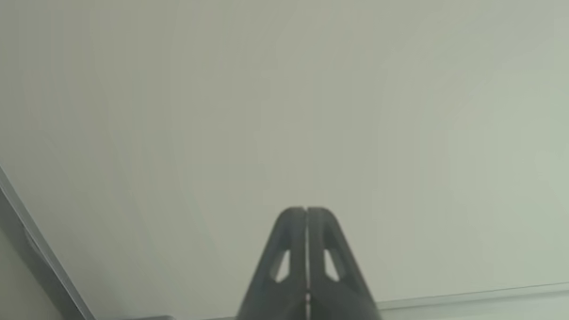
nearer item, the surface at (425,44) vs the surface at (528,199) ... The surface at (425,44).
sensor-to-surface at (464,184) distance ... 74.4 cm.
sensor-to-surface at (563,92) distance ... 64.7 cm.
